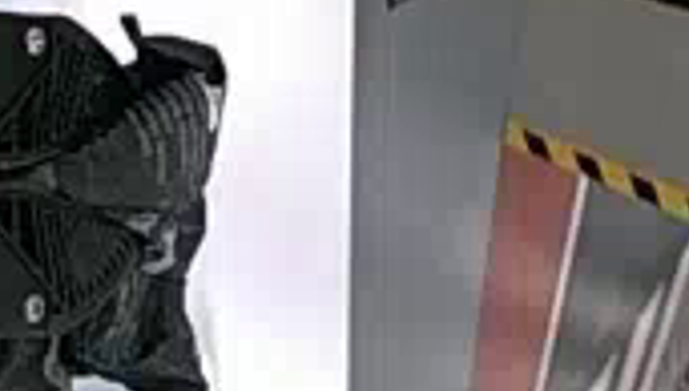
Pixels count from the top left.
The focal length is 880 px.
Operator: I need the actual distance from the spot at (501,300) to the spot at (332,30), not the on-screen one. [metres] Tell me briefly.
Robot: Just about 3.08 meters.
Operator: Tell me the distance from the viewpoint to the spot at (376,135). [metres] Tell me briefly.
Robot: Close to 2.21 meters.
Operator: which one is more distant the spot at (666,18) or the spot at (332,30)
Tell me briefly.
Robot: That would be the spot at (666,18).
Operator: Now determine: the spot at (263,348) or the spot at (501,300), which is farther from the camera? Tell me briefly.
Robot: I think the spot at (501,300).
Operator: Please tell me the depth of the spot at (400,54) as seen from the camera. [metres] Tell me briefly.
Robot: Approximately 2.15 meters.
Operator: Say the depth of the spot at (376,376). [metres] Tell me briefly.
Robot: It's 2.83 meters away.
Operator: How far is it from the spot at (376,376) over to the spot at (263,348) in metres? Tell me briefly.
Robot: It comes to 2.27 meters.
